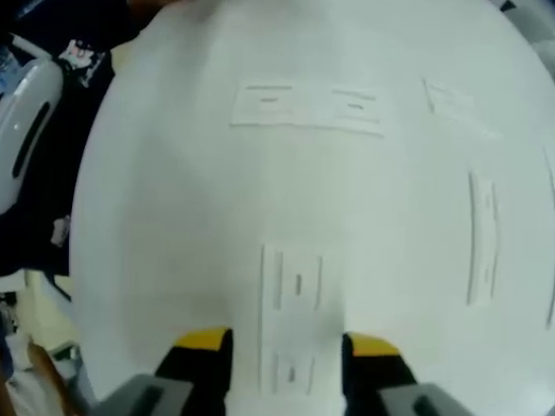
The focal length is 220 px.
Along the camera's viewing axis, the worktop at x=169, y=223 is 0.12 m out.
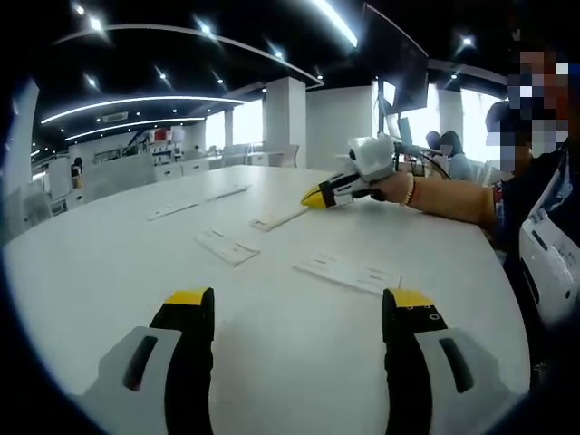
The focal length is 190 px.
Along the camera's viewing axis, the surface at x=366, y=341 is 0.11 m out.
